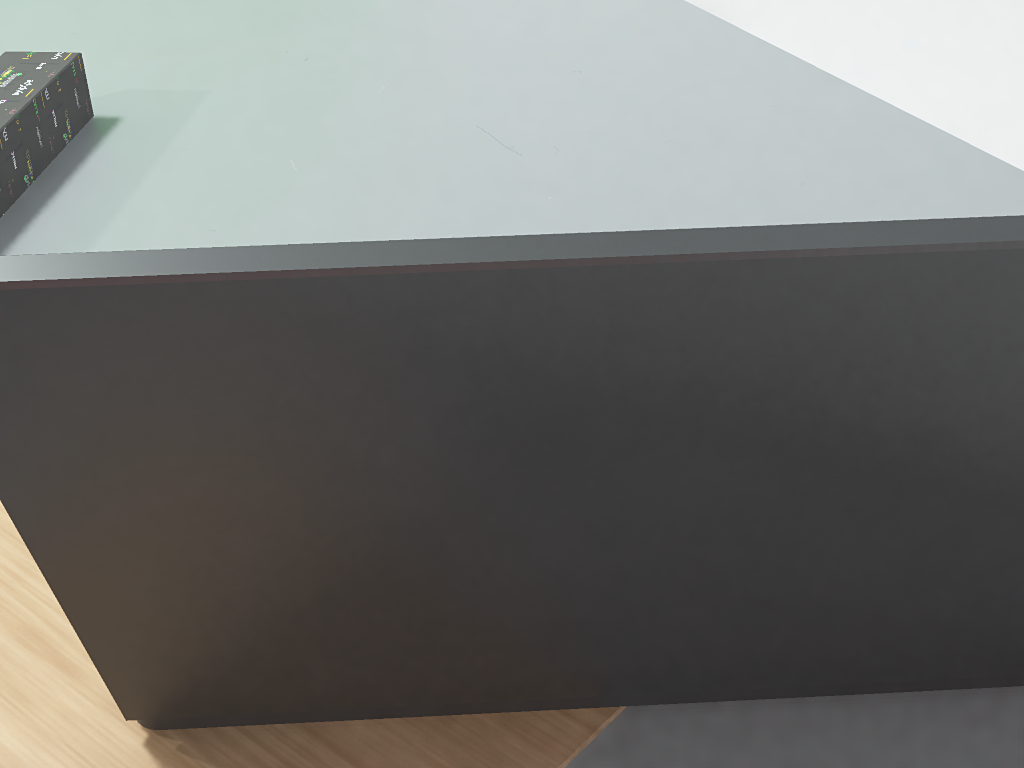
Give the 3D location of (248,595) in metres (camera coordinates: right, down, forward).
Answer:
(-0.064, 0.051, 0.333)

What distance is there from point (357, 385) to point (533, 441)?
0.135 feet

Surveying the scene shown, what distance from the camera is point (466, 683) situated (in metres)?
0.381

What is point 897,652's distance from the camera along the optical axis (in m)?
0.380

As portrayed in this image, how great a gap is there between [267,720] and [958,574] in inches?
7.68

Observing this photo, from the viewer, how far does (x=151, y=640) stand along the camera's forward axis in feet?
1.147

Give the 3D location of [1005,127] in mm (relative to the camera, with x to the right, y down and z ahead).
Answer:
(924, -481, 2567)

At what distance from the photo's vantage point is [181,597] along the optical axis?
0.332 meters

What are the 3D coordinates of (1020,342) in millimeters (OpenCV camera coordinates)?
(99, -8, 267)

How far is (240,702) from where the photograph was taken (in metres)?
0.383

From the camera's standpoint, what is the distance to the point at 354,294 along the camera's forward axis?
0.245 m

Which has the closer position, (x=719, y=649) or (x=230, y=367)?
(x=230, y=367)

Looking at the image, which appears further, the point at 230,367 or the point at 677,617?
the point at 677,617

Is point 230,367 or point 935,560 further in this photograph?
point 935,560

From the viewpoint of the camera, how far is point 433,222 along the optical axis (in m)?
0.674

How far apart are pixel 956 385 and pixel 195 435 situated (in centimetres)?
15.5

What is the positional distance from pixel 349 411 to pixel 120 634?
0.114 meters

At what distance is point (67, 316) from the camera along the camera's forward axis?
0.246 metres

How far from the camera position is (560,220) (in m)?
0.673

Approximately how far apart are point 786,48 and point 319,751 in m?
2.767

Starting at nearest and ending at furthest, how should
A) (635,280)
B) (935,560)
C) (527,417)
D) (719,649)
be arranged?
(635,280), (527,417), (935,560), (719,649)

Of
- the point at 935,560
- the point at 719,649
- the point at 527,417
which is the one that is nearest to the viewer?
the point at 527,417

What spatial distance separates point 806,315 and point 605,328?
0.038m
